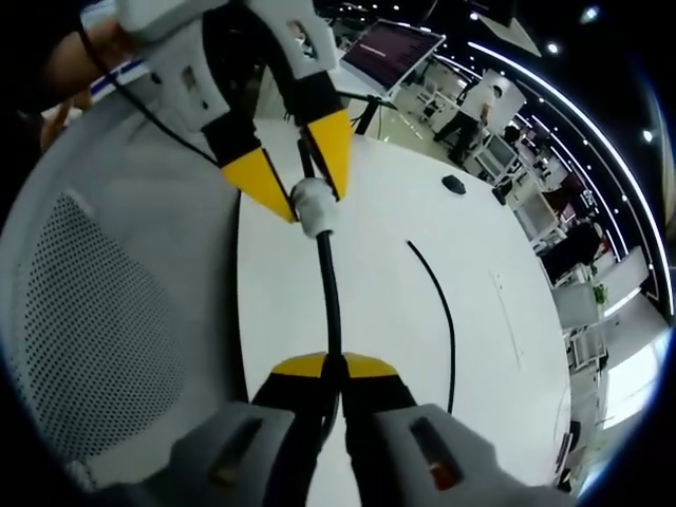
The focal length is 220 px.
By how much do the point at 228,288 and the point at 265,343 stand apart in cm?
8.2

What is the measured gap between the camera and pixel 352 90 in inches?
15.73

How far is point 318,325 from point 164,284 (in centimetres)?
20.4

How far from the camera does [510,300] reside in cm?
45.8

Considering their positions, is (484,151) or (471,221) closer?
(471,221)

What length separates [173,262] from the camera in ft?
0.757

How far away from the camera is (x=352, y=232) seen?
14.38 inches

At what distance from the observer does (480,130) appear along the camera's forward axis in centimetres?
253.1

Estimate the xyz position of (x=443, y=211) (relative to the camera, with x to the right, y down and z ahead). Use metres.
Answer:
(0.269, -0.115, 0.519)

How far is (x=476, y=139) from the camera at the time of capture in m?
2.673

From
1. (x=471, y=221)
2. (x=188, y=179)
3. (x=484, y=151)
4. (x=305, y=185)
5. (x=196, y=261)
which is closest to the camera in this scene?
(x=305, y=185)

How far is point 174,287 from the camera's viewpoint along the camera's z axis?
8.54 inches

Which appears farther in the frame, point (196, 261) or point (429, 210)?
point (429, 210)

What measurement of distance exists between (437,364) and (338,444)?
0.191 meters

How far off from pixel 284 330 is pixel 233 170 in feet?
0.673

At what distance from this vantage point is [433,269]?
392mm

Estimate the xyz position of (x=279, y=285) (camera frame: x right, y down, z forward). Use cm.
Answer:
(-7.4, 3.7, 27.5)

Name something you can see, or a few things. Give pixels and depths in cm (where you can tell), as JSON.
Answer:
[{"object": "cable", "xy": [329, 290]}, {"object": "gland", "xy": [313, 207], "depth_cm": 10.3}]
